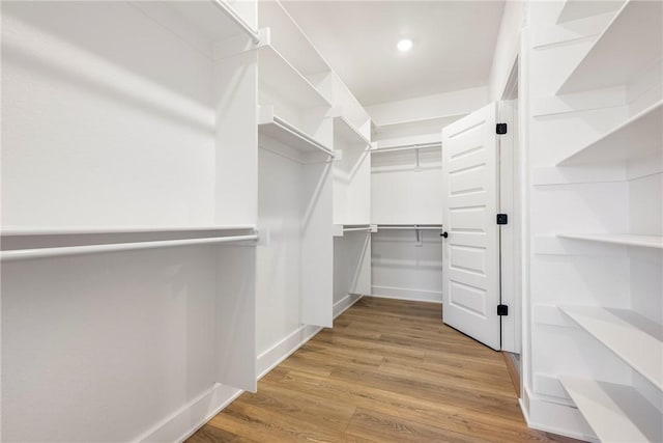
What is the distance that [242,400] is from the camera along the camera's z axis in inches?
65.5

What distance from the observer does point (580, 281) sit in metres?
1.40

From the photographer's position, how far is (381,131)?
13.0ft

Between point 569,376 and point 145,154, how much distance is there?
87.4 inches

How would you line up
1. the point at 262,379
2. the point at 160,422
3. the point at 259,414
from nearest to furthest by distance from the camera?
the point at 160,422 < the point at 259,414 < the point at 262,379

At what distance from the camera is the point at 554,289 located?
1444 mm

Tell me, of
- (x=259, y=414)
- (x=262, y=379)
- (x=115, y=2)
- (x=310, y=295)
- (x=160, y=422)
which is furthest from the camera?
(x=310, y=295)

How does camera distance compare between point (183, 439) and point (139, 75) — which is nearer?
point (139, 75)

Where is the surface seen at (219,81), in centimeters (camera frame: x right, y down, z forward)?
(-58, -72, 147)

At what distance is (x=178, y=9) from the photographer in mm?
1229

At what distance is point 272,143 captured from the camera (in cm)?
203

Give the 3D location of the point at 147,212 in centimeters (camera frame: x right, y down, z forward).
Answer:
(-77, -4, 118)

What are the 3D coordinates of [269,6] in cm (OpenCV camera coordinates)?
(-36, -126, 167)

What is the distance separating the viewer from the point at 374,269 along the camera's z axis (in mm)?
3971

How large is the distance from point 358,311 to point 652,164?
269cm

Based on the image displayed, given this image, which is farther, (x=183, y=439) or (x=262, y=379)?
(x=262, y=379)

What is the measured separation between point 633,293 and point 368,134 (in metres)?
2.73

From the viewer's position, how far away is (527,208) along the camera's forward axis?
60.1 inches

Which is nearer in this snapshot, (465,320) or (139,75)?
(139,75)

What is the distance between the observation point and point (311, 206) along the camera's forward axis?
7.80 feet

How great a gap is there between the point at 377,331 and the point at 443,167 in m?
1.79

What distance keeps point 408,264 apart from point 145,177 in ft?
10.7

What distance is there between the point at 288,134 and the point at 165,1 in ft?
2.72
